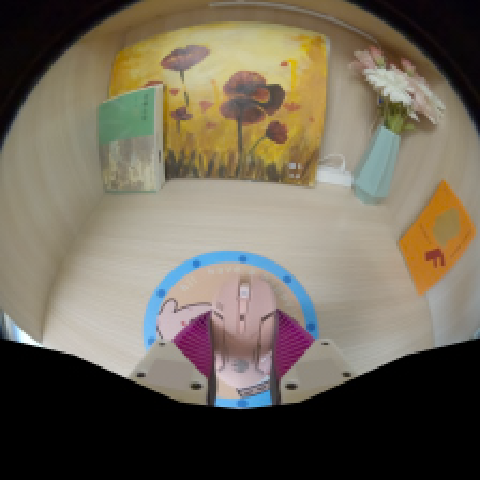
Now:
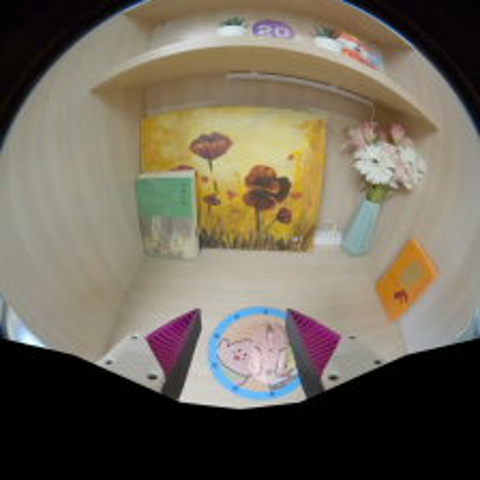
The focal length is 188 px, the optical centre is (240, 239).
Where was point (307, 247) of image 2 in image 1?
[309, 180]
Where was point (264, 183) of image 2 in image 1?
[249, 90]
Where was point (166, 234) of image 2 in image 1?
[124, 161]
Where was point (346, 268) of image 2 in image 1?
[360, 214]
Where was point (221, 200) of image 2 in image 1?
[193, 113]
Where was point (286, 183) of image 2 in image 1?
[278, 91]
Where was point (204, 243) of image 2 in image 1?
[171, 171]
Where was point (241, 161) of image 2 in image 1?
[219, 68]
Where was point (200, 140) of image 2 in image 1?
[173, 54]
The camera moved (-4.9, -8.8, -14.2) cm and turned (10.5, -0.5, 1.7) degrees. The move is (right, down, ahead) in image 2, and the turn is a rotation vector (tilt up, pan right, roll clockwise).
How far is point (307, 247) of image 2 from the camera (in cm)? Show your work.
Same point in image 1: (309, 180)
Lens distortion: too large to triangulate
Depth ≈ 54.4 cm
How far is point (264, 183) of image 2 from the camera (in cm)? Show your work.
Same point in image 1: (249, 90)
Lens distortion: too large to triangulate
Depth ≈ 46.3 cm
